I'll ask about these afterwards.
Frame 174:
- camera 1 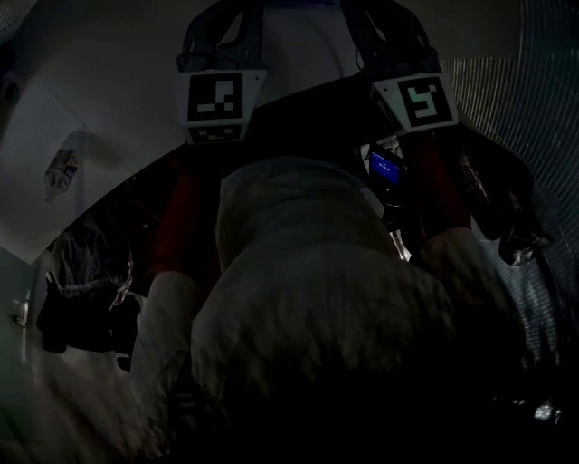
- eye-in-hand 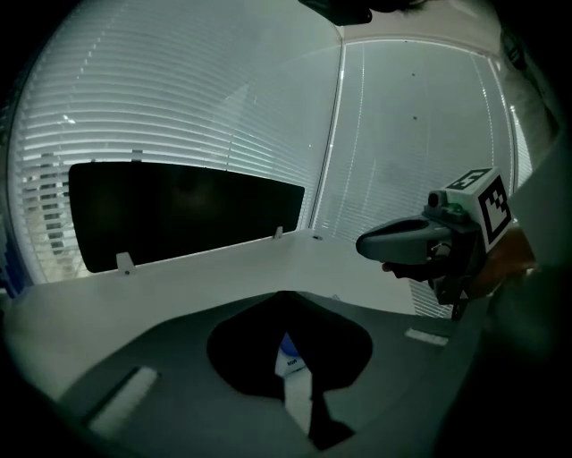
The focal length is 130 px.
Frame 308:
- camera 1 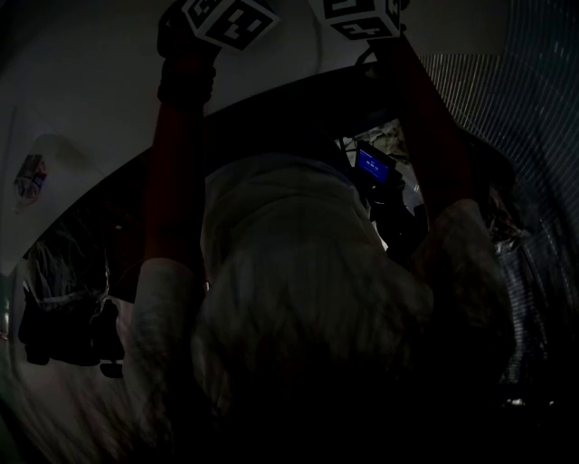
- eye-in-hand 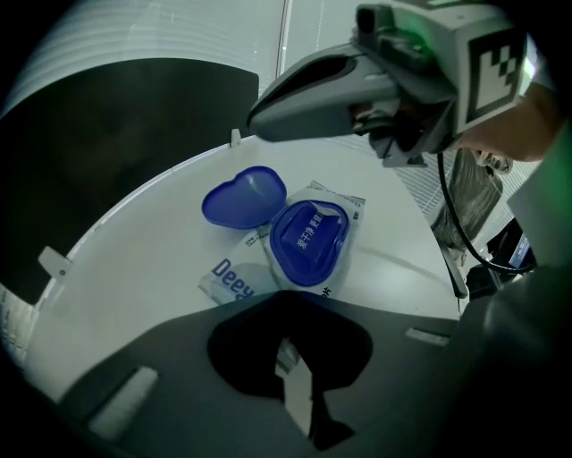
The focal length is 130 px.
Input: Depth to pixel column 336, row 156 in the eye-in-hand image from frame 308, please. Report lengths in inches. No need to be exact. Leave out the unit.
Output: 15
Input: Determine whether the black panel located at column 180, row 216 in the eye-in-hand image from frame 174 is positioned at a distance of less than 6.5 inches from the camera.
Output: nope
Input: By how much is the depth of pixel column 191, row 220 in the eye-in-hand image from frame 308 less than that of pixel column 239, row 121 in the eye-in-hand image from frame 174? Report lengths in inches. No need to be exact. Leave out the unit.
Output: 6
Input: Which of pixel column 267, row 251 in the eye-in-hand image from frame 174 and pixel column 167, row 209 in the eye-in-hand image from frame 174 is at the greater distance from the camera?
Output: pixel column 267, row 251 in the eye-in-hand image from frame 174
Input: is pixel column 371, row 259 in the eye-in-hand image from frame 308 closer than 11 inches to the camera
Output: yep
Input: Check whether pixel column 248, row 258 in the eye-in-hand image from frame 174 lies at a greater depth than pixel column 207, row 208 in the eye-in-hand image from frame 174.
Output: yep
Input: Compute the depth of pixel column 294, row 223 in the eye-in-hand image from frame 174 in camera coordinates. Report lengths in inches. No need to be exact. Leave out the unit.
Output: 26
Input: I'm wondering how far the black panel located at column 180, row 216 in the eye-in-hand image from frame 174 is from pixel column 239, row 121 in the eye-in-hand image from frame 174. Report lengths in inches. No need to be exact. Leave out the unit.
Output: 12
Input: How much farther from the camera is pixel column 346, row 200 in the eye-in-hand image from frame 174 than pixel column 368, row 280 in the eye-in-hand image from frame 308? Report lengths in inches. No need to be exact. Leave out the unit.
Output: 24
